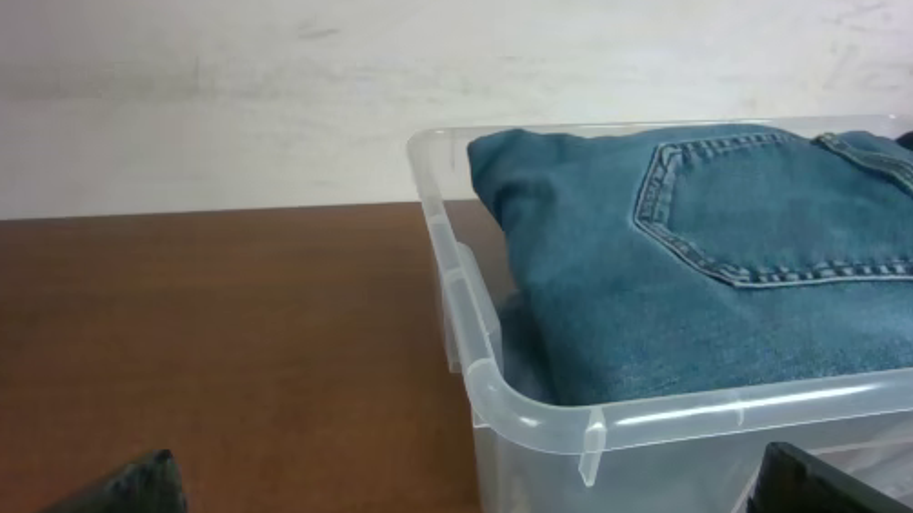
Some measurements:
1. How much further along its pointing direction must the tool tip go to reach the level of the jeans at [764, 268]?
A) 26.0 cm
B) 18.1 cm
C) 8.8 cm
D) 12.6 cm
B
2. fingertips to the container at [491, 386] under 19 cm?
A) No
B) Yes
B
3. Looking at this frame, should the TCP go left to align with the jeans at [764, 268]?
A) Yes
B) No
B
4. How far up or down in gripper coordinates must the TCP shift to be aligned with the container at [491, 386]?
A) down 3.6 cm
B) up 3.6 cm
A
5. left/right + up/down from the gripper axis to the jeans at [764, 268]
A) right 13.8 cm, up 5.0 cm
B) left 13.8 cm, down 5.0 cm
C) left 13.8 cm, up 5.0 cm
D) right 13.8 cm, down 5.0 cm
D
